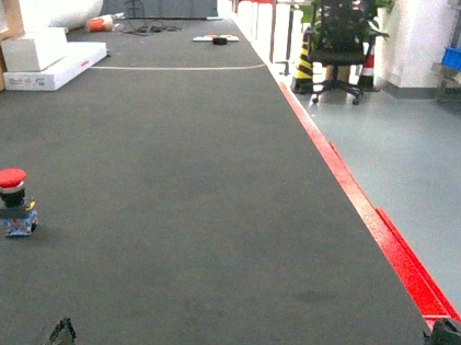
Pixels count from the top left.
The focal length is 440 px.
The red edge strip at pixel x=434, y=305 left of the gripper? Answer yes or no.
No.

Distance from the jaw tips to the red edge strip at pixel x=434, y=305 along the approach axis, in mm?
About 275 millimeters.

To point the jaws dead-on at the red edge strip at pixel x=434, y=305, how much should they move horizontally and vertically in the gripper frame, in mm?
Right 219 millimeters, down 216 millimeters.

